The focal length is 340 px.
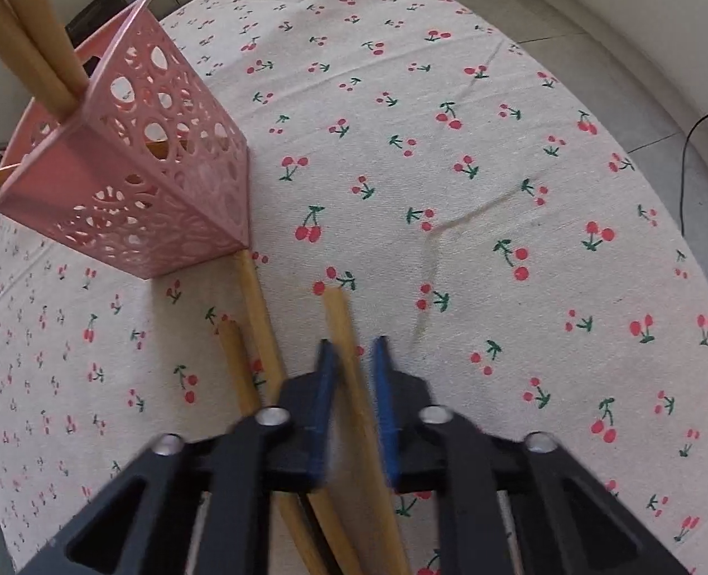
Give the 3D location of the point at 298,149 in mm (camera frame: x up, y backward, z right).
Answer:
(69, -162, -28)

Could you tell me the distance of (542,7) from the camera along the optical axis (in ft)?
1.63

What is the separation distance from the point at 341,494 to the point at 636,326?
0.444ft

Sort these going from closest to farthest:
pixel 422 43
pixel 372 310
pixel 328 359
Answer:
pixel 328 359
pixel 372 310
pixel 422 43

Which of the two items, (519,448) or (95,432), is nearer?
(519,448)

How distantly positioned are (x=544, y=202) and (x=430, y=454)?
0.11 meters

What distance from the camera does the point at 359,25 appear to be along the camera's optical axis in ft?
0.61

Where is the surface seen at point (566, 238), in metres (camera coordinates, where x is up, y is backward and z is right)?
(0.019, -0.122, 0.088)

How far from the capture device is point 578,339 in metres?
0.11

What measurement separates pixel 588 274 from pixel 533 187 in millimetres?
45

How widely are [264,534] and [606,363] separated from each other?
0.421ft

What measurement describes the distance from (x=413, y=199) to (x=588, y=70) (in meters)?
0.62

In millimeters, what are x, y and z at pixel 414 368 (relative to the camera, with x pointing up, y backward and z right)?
(-30, -123, 22)

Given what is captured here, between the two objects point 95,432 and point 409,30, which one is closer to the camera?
point 95,432

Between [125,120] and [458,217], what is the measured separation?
12.6 cm

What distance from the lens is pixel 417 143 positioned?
0.15 metres

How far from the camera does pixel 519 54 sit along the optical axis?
6.04 inches

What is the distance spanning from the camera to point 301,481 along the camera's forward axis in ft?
0.22

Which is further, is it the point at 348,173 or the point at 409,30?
the point at 409,30

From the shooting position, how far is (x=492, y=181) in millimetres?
136

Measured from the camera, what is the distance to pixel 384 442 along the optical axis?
0.08 m

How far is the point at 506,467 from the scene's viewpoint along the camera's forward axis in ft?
0.22

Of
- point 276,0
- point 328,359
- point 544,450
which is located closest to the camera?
point 544,450
